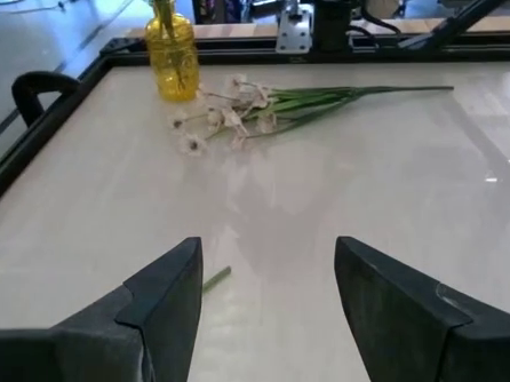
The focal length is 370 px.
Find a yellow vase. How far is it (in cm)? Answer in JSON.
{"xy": [174, 52], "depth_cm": 47.5}
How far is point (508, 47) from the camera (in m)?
0.535
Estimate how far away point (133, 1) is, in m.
3.704
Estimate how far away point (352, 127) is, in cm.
44.1
